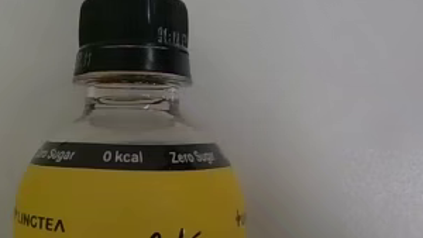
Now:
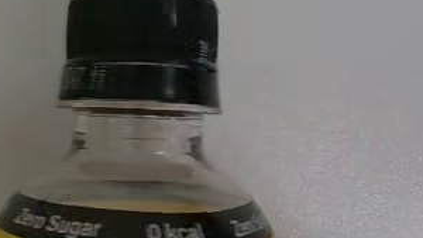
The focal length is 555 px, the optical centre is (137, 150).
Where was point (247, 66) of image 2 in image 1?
[270, 61]
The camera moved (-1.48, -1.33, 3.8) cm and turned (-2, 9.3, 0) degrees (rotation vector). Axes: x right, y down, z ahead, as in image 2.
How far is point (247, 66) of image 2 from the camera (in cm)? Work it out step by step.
Same point in image 1: (270, 61)
Lens distortion: small
Corrected for the turn = (270, 61) rotated by (2, -9.3, 0) degrees = (178, 43)
Shift in x = 178 - 247 = -69 px
Pixels from centre = 178 - 137 = 41 px
Depth = (focal length × move right - pixels from centre × move ahead) / shift = (555 × (-1.48) - 41 × 3.8) / (-69) = (-821.4 - 155.8) / (-69) = -977.2 / (-69) = 14.2 cm
